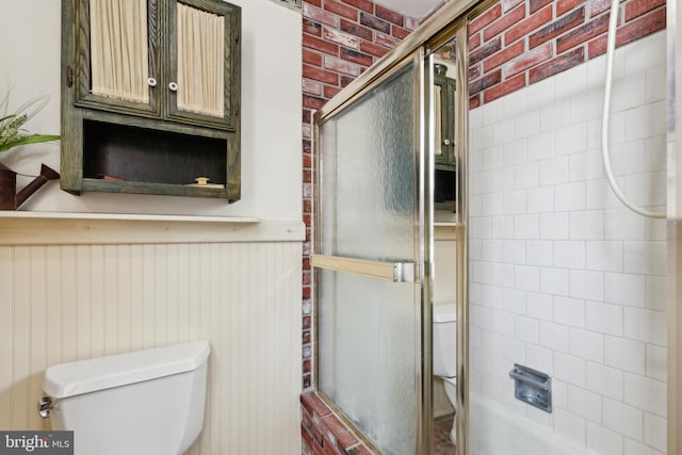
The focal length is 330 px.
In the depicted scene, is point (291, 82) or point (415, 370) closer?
point (415, 370)

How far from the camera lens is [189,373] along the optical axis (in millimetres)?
1081

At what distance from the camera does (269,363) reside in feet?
4.53

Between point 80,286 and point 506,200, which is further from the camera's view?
point 506,200

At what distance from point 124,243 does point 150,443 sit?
64cm

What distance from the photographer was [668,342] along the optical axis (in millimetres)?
532

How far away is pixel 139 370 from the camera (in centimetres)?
100

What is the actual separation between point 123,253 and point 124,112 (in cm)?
46

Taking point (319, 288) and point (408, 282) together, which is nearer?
point (408, 282)

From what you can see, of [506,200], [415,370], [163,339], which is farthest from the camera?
[506,200]

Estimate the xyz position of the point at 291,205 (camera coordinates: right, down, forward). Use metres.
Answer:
(-0.21, -0.10, 1.43)

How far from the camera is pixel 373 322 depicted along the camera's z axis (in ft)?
3.76

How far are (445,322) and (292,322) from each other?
2.50 feet

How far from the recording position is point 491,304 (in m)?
1.49

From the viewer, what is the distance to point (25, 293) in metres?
1.01

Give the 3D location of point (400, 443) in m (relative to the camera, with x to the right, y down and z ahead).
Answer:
(0.18, 0.65, 1.00)

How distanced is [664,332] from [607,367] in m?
0.21

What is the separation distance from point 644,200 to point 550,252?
1.10 feet

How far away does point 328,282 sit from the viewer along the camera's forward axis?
1.42 meters

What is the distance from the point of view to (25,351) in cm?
101

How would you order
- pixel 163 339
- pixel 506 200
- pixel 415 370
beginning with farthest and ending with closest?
pixel 506 200 → pixel 163 339 → pixel 415 370

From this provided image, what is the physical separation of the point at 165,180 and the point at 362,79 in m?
0.80

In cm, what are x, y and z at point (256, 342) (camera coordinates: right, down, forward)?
(-34, 47, 135)
